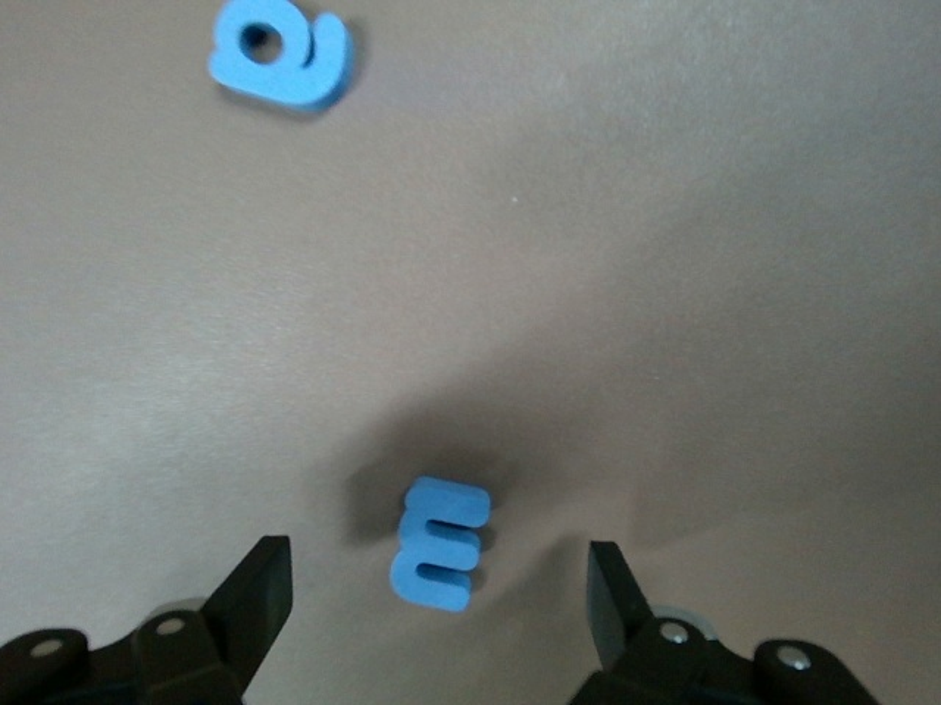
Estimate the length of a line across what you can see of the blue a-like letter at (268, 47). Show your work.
Real span: about 3.5 cm
Edge pixels: (213, 32), (348, 71)
Span in pixels = sqrt((348 - 213)^2 + (71 - 32)^2) = 141 px
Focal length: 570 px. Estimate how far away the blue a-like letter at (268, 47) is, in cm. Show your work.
Distance = focal length * real span / span in pixels = 570 * 3.5 / 141 = 14.1 cm
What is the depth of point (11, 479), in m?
0.17
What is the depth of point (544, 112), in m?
0.15
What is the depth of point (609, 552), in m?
0.14
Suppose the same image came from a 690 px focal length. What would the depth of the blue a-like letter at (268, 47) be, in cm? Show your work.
Distance = focal length * real span / span in pixels = 690 * 3.5 / 141 = 17.1 cm
